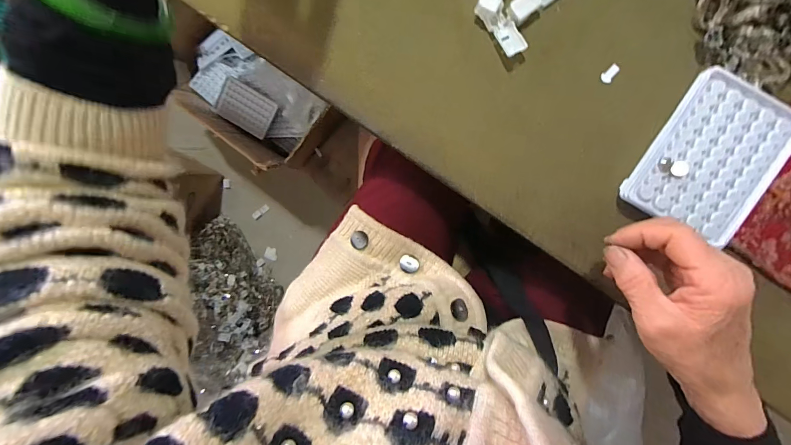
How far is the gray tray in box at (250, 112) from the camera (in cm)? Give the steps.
Edge pixels: (220, 92), (272, 123)
Real span ≈ 14.4 cm
Apparent span = √((272 − 220)² + (123 − 92)²) = 61 px
Focal length ≈ 350 px
Distance = focal length × real span / apparent span = 350 × 14.4 / 61 = 82.6 cm
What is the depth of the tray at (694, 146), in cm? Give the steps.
Edge pixels: (753, 85), (659, 217)
Real span ≈ 14.3 cm
Apparent span = √((753 − 659)² + (217 − 85)²) = 162 px
Distance = focal length × real span / apparent span = 350 × 14.3 / 162 = 30.9 cm
